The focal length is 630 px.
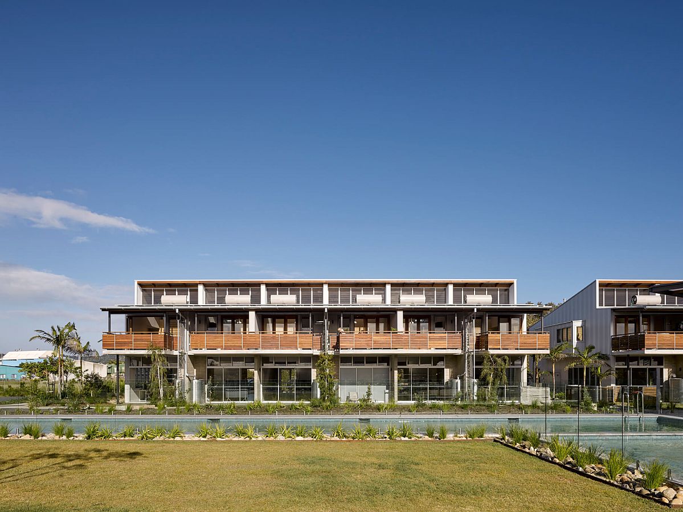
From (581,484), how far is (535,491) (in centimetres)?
131

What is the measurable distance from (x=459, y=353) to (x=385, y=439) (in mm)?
16650

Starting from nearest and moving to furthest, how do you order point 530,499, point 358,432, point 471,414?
point 530,499, point 358,432, point 471,414

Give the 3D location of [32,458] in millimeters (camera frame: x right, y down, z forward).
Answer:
(-8263, 5421, 16909)

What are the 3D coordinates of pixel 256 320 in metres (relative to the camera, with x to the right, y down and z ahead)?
(-5.13, 3.90, 37.97)

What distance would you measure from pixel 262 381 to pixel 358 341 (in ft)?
20.7

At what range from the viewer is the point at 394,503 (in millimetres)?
11913

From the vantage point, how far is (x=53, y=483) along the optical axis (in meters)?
13.6

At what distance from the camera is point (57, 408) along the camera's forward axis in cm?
3133

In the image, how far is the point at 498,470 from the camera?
15.2 m

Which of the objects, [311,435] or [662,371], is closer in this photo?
[311,435]

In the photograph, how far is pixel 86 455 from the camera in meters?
17.6

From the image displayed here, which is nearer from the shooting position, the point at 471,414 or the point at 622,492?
the point at 622,492

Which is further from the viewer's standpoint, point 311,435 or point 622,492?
point 311,435

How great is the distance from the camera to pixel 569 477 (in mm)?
14340

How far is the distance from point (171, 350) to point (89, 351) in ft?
80.5

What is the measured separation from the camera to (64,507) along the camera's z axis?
1149 cm

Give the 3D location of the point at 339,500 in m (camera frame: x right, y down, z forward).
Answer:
(-0.03, 4.67, 12.07)

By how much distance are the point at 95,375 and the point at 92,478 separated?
95.7 feet

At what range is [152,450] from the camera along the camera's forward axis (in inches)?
726

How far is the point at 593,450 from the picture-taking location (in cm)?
1629

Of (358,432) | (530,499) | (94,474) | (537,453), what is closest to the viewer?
(530,499)

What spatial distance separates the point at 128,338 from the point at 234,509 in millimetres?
26116
